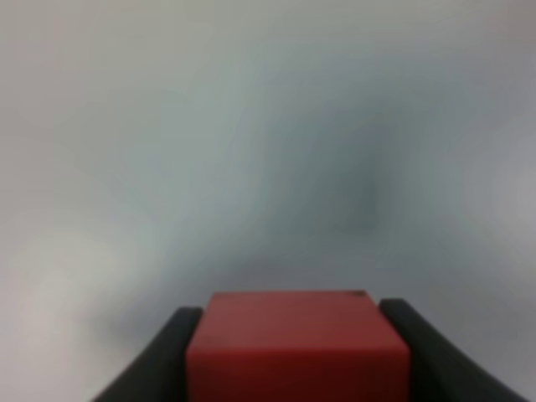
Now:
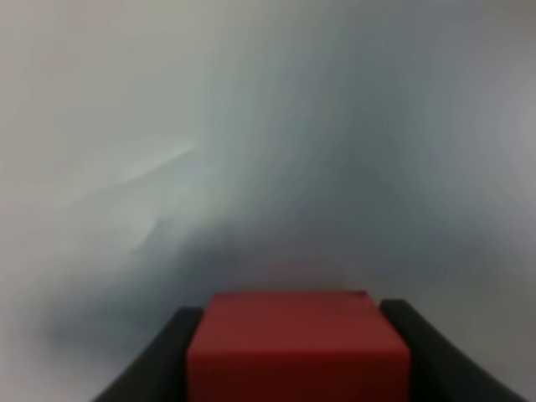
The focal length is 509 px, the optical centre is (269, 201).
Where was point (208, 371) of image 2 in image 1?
moved
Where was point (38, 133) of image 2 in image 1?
out of view
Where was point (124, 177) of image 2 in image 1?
out of view
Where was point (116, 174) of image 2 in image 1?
out of view
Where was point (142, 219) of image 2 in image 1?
out of view
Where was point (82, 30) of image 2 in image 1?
out of view
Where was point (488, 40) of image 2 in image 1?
out of view
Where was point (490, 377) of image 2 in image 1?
on the gripper
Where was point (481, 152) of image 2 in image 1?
out of view
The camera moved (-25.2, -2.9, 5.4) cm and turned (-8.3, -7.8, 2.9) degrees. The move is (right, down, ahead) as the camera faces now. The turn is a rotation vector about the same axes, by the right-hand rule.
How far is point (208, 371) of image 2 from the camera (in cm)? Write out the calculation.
Match in image 1: it moved, so can't triangulate
Depth by eye: about 9.8 cm
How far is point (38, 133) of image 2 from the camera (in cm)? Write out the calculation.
Match in image 1: out of view, so can't triangulate
Depth by eye: about 13.0 cm
